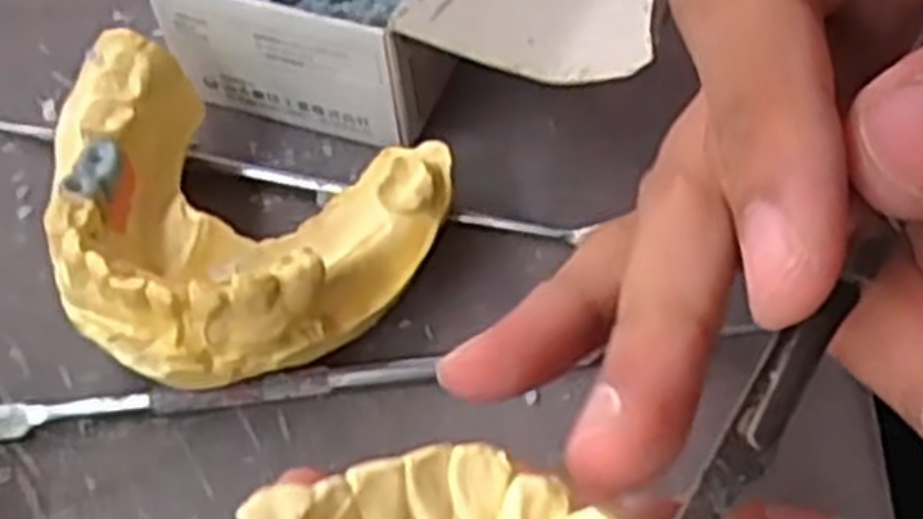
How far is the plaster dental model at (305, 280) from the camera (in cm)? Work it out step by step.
Opposite edges: (58, 112), (432, 249)
True size ≈ 7.2 cm
Apparent size = √((432 - 58)² + (249 - 112)²) = 398 px
Focal length ≈ 1080 px
Depth = focal length × true size / apparent size = 1080 × 7.2 / 398 = 19.5 cm
